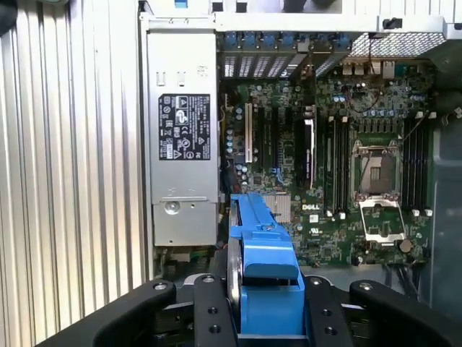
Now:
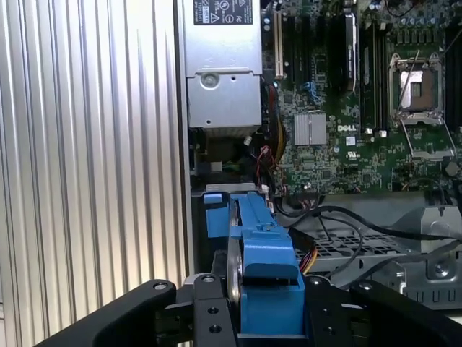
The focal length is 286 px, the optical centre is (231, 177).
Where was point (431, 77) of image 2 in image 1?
[389, 162]
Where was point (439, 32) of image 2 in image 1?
[399, 122]
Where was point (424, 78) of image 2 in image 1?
[383, 163]
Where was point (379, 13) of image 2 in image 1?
[342, 106]
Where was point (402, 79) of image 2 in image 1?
[362, 164]
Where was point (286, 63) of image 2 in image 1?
[256, 150]
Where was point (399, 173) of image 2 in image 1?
[357, 248]
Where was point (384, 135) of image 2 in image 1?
[343, 217]
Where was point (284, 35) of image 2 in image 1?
[255, 123]
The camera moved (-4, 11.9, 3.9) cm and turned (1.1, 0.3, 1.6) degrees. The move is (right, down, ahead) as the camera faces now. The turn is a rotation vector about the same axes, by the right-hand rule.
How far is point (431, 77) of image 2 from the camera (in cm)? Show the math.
Same point in image 1: (389, 162)
Lens distortion: small
Corrected for the turn = (389, 162) rotated by (-1.1, -0.3, -1.6) degrees = (386, 163)
Parallax in y = 163 - 77 = 86 px
Pixels from centre = 163 - 177 = -14 px
Depth = (focal length * move down - pixels from centre * move ahead) / parallax = (286 * 11.9 - (-14) * 3.9) / 86 = (3403.4 - (-54.6)) / 86 = 3458 / 86 = 40.2 cm
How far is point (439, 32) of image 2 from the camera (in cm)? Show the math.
Same point in image 1: (399, 122)
Lens distortion: small
Corrected for the turn = (399, 122) rotated by (-1.1, -0.3, -1.6) degrees = (395, 123)
Parallax in y = 123 - 32 = 91 px
Pixels from centre = 123 - 177 = -54 px
Depth = (focal length * move down - pixels from centre * move ahead) / parallax = (286 * 11.9 - (-54) * 3.9) / 91 = (3403.4 - (-210.6)) / 91 = 3614 / 91 = 39.7 cm
